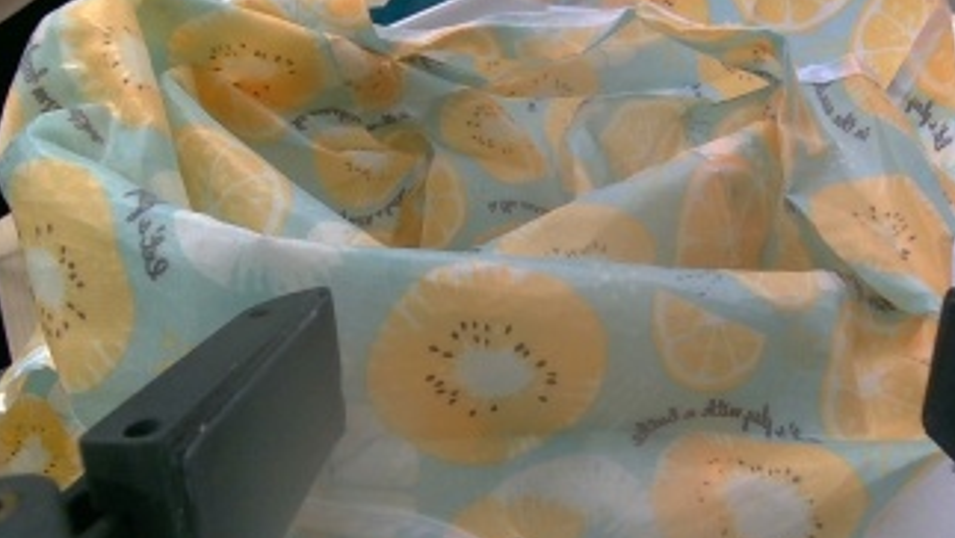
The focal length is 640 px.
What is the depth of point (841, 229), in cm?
19.4
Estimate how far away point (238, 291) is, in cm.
11.5
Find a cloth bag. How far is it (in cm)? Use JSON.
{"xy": [607, 187], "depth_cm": 19.1}
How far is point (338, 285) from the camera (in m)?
0.120
